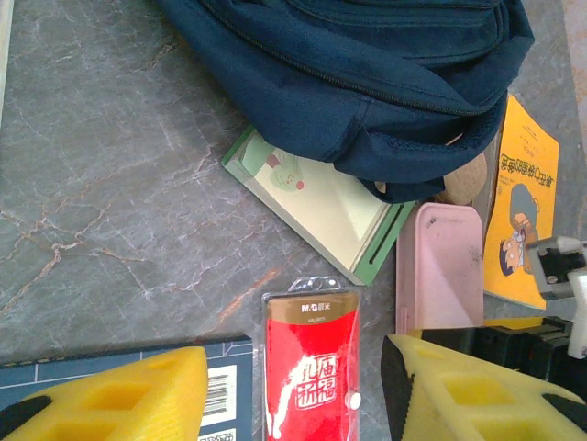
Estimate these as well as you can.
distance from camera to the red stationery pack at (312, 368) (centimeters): 26
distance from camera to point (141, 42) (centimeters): 22
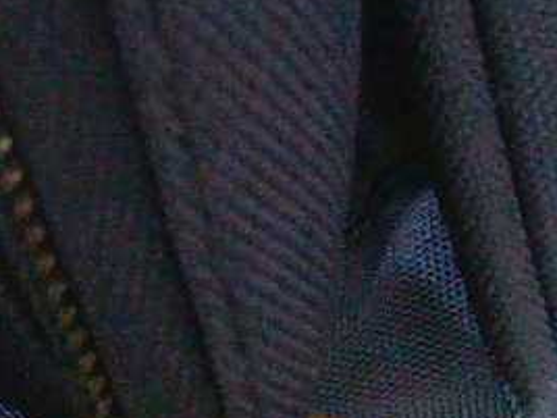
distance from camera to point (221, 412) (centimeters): 6
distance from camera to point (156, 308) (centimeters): 6
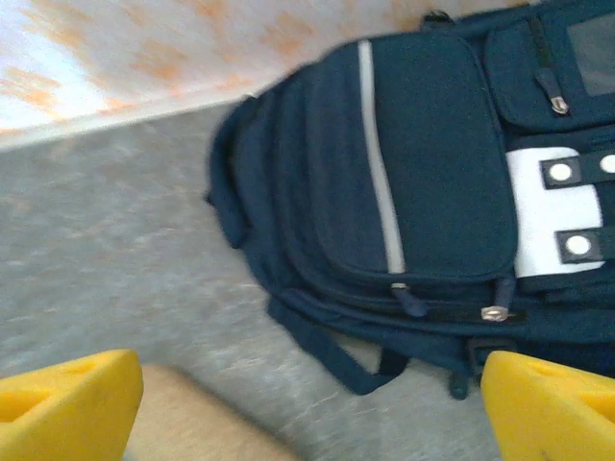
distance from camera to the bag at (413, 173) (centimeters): 30
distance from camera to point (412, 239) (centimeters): 28
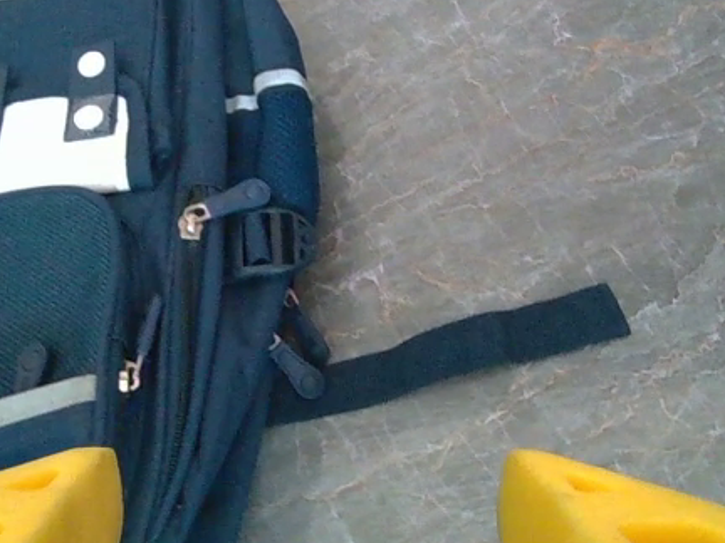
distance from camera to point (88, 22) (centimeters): 34
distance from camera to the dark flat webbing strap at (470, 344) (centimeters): 29
